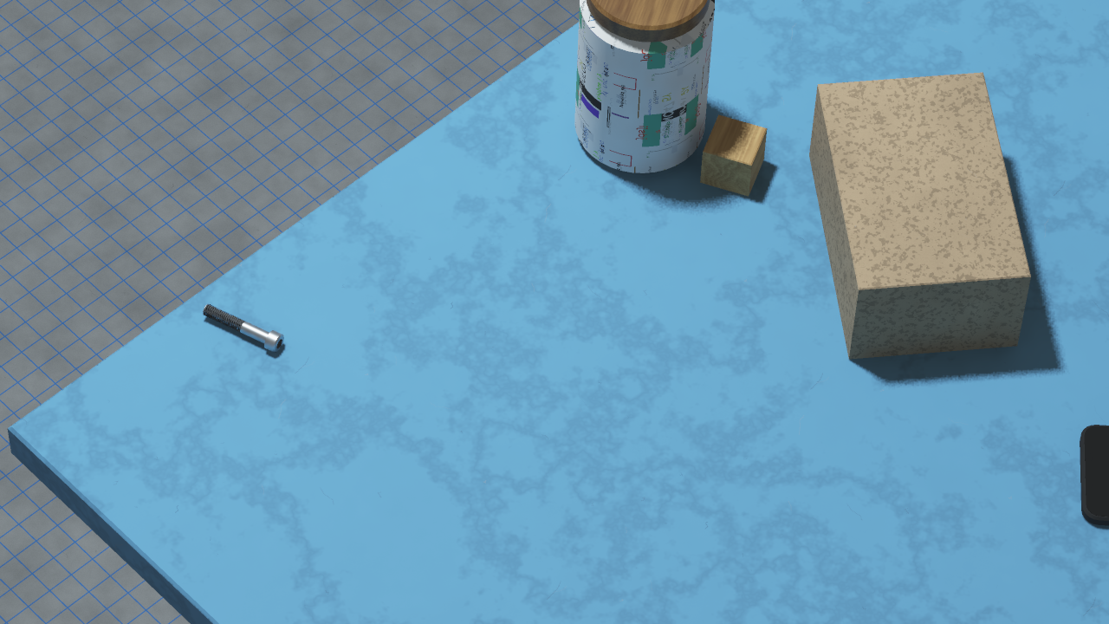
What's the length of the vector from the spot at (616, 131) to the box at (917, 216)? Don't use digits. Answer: Twenty centimetres.
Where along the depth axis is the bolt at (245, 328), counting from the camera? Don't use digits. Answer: Two hundred thirty-nine centimetres.
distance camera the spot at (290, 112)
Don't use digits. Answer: Three hundred sixty-nine centimetres.
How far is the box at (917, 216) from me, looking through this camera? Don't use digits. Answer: Two hundred thirty-seven centimetres.
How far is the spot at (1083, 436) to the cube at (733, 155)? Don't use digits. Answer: Twenty-nine centimetres.
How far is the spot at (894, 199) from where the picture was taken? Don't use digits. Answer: Two hundred thirty-eight centimetres.
